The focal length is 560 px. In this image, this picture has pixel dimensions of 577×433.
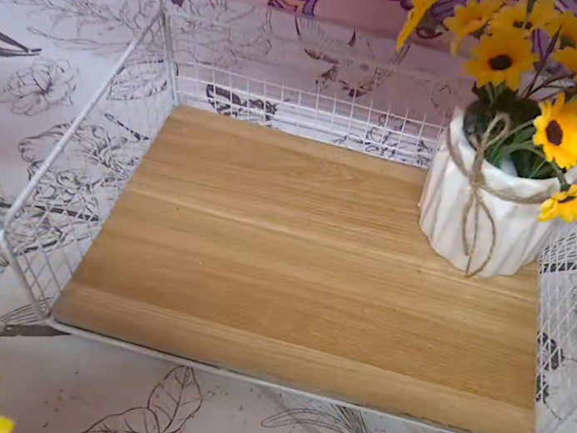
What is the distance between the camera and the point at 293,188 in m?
0.42

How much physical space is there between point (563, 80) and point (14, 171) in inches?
14.42

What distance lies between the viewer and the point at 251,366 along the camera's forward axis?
0.33 metres

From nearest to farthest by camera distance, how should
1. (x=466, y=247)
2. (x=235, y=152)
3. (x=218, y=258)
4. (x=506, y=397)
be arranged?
(x=506, y=397)
(x=466, y=247)
(x=218, y=258)
(x=235, y=152)

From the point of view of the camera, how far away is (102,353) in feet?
1.12

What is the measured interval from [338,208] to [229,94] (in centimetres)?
14.5

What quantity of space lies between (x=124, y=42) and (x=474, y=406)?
0.41m

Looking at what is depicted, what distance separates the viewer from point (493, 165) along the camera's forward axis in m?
0.33

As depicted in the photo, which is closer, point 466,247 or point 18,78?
point 466,247

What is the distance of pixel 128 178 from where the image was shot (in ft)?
1.41

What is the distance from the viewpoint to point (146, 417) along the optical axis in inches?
12.46

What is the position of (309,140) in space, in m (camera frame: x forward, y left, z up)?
(0.460, -0.019, 0.053)

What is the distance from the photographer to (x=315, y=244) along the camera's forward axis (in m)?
0.39

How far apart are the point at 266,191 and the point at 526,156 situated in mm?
183

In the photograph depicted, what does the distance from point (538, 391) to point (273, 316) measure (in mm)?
174

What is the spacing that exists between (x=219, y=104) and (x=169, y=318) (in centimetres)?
19.9

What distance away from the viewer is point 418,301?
1.184ft

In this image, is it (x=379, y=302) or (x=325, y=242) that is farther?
(x=325, y=242)

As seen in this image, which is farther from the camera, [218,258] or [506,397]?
[218,258]

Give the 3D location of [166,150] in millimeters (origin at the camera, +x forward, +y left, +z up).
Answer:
(436, 87, 42)

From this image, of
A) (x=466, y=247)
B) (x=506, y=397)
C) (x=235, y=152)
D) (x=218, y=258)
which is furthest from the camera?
(x=235, y=152)

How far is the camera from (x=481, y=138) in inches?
12.54

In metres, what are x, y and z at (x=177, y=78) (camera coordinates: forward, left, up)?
(0.505, 0.090, 0.104)
